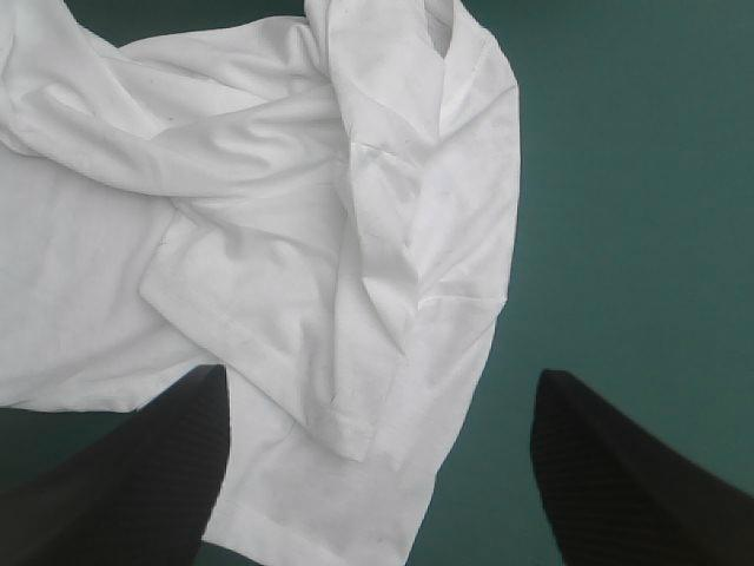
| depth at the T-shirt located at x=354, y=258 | 356 millimeters |
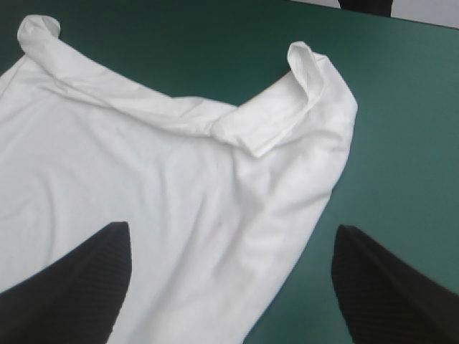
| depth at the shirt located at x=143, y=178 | 432 millimeters |
